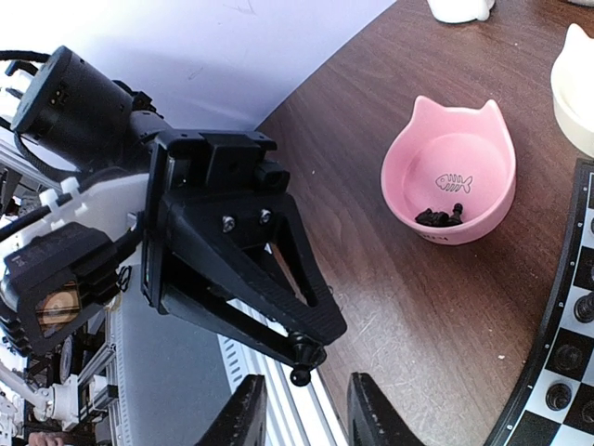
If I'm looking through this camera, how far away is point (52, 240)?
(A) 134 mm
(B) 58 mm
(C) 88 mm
C
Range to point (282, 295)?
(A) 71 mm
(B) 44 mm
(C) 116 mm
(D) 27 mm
C
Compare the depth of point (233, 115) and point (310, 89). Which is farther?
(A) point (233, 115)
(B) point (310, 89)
A
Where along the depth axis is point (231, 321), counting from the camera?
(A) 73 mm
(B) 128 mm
B
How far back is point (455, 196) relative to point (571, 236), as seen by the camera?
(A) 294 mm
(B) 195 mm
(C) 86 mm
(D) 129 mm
C
